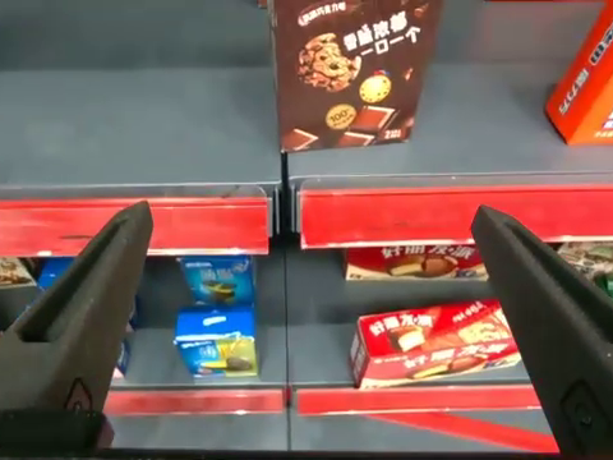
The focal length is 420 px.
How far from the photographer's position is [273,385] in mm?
585

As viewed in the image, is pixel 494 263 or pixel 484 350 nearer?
pixel 494 263

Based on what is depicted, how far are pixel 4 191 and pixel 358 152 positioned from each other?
0.224m

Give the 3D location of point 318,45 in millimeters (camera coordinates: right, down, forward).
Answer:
(6, -99, 226)

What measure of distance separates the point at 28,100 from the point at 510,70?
0.378 metres

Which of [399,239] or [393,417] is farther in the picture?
[393,417]

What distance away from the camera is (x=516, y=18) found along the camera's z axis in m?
0.406

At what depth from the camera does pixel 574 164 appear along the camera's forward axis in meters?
0.277

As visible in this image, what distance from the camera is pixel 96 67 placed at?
1.103 feet

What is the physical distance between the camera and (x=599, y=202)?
0.273 metres

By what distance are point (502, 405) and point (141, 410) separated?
517 millimetres

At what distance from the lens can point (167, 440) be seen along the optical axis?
0.603m

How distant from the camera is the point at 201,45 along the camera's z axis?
1.177 feet

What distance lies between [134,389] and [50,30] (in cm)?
45.1

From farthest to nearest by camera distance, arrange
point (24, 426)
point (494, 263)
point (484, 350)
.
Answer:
point (484, 350) → point (494, 263) → point (24, 426)

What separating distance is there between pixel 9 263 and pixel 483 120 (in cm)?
65.4

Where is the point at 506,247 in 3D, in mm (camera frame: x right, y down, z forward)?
(52, 5, 111)

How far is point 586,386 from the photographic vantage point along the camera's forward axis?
8.0cm

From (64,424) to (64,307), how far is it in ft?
0.097

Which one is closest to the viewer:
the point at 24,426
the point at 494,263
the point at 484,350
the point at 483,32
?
the point at 24,426

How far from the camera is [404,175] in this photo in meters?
0.267

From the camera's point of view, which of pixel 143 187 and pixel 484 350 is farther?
pixel 484 350

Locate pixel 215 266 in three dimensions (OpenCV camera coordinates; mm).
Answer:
(-124, 50, 565)
